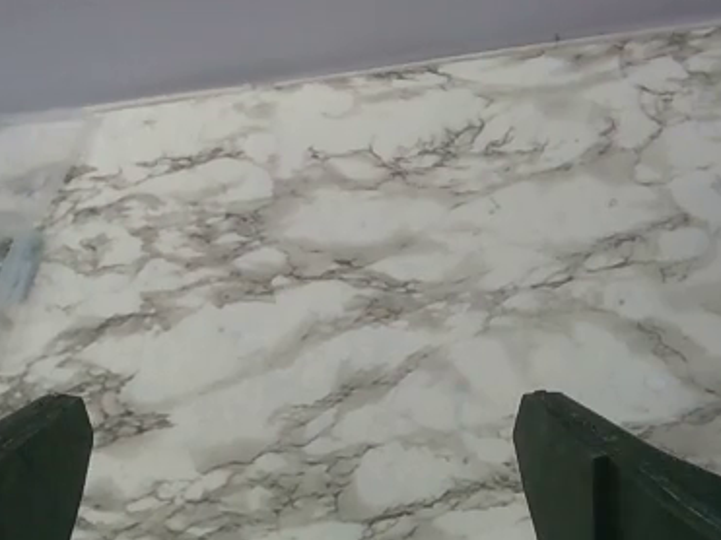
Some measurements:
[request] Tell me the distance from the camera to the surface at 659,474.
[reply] 9.7 cm from the camera.
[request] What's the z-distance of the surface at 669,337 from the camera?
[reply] 51.9 cm from the camera.
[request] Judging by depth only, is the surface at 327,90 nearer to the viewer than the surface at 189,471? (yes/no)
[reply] no
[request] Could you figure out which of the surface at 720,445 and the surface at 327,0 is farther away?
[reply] The surface at 327,0 is more distant.
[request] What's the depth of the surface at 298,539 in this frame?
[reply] I'd estimate 49.3 cm.
